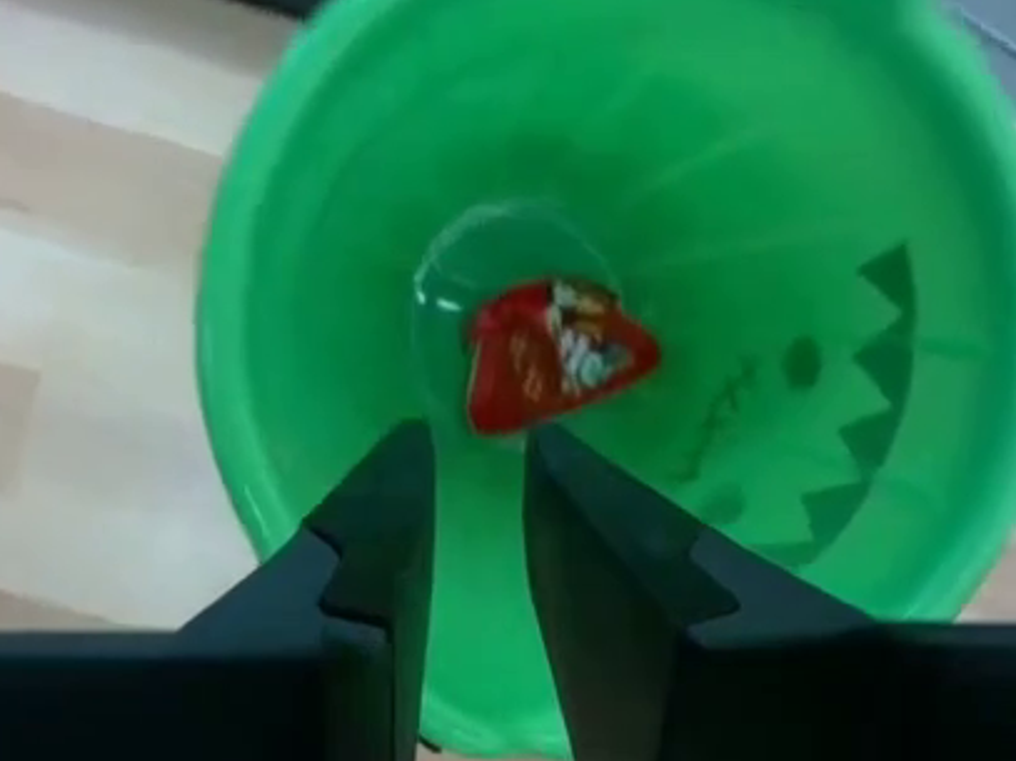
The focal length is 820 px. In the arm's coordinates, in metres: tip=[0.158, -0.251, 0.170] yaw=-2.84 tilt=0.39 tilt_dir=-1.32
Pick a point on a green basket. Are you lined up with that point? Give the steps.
Green basket: at (370, 183)
Where the gripper would land: (440, 399)
Gap right in the image ≈ -0.021 m
Gap up in the image ≈ 0.060 m
Image right, in the arm's axes = (cos(yaw), sin(yaw)) = (cos(-2.84), sin(-2.84)) = (-0.955, -0.297)
Image up, in the arm's axes = (-sin(yaw), cos(yaw)) = (0.297, -0.955)
Move = gap right × image right + gap up × image up = -0.021 × (-0.955, -0.297) + 0.060 × (0.297, -0.955) = (0.038, -0.051) m
New position = tip + move = (0.158, -0.251) + (0.038, -0.051) = (0.196, -0.302) m
Length of the move = √(0.038² + (-0.051)²) = 0.064 m
Lined up (within 0.02 m)? 0.064 ≥ 0.02, so no
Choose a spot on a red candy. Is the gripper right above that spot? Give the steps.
Red candy: at (555, 353)
Where the gripper would land: (440, 399)
Gap right in the image ≈ 0.035 m
Gap up in the image ≈ 0.015 m
Image right, in the arm's axes = (cos(yaw), sin(yaw)) = (cos(-2.84), sin(-2.84)) = (-0.955, -0.297)
Image up, in the arm's axes = (-sin(yaw), cos(yaw)) = (0.297, -0.955)
Move = gap right × image right + gap up × image up = 0.035 × (-0.955, -0.297) + 0.015 × (0.297, -0.955) = (-0.029, -0.025) m
New position = tip + move = (0.158, -0.251) + (-0.029, -0.025) = (0.129, -0.276) m
Length of the move = √((-0.029)² + (-0.025)²) = 0.038 m
Lined up (within 0.02 m)? 0.038 ≥ 0.02, so no
